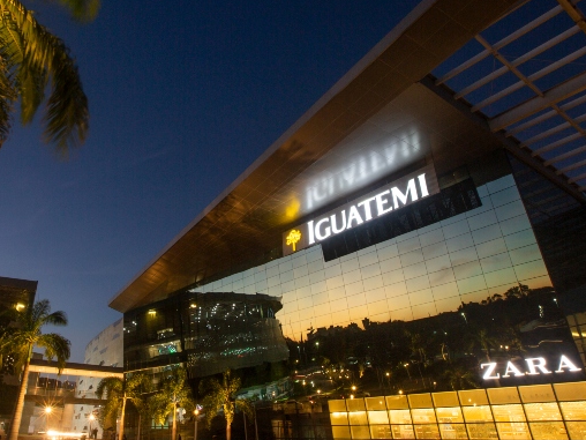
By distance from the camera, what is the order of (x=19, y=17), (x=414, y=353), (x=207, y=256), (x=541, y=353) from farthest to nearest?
(x=207, y=256)
(x=414, y=353)
(x=541, y=353)
(x=19, y=17)

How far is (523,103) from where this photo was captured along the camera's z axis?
81.1 ft

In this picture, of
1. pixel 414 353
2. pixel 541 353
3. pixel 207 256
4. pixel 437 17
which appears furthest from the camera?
pixel 207 256

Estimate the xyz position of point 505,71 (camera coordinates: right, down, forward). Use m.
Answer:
(9.49, -6.90, 22.14)

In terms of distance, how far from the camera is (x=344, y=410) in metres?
34.9

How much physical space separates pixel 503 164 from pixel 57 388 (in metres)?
64.3

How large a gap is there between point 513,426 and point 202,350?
30.2 metres

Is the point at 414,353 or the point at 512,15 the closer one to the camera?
the point at 512,15

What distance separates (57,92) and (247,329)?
36976mm

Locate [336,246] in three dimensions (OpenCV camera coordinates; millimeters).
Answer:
(3016, 1937, 36176)

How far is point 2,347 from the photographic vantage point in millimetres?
28129

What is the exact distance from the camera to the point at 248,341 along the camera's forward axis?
142 feet

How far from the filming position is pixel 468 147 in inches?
1112

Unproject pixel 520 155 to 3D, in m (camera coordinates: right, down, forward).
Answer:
(12.99, -3.92, 28.85)

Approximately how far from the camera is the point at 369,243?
1336 inches

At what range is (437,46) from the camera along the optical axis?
67.0ft

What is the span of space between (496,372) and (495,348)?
1.23m

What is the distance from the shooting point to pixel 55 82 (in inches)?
345

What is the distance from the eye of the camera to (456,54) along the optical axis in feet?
74.7

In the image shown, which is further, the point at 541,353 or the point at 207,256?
the point at 207,256

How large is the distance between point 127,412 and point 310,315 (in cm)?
3321

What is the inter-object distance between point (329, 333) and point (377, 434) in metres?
7.22

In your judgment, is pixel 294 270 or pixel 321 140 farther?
pixel 294 270
